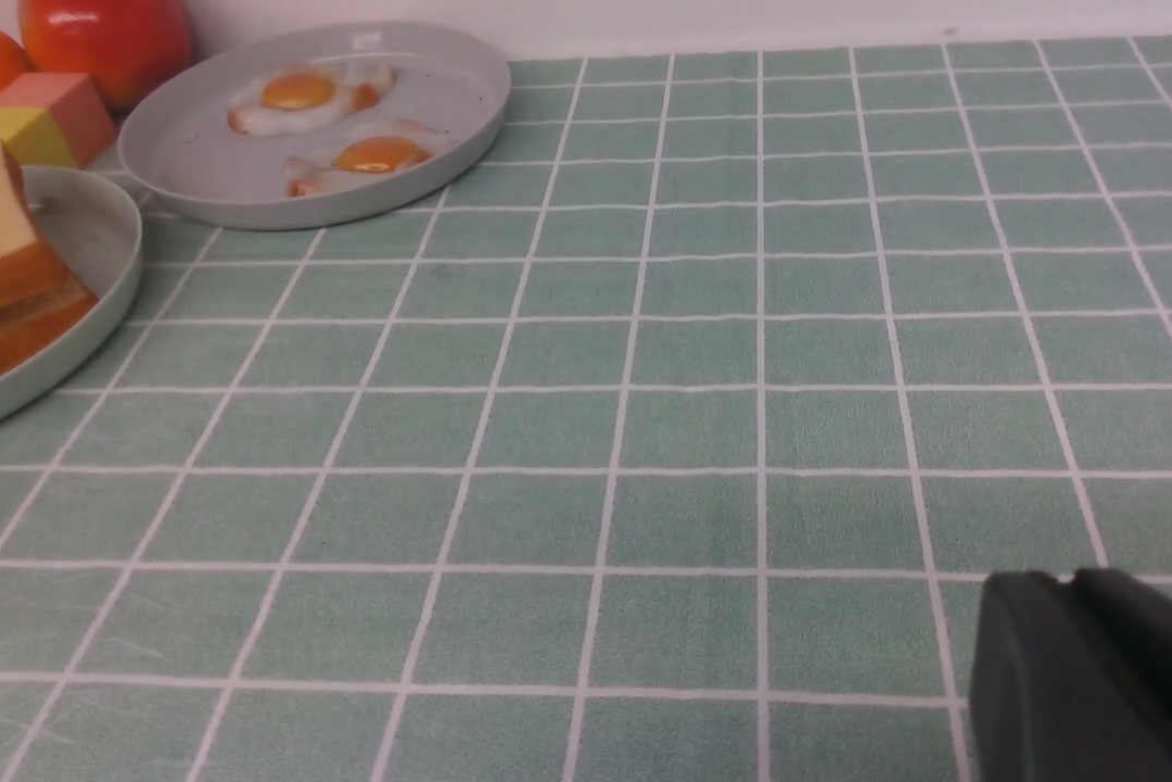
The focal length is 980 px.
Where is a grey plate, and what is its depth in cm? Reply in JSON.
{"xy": [206, 166], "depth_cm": 48.0}
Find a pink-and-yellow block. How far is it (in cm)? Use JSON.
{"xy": [48, 117], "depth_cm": 46.7}
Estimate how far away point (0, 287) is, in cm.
34.8
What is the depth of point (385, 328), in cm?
38.3
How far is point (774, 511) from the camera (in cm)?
30.2
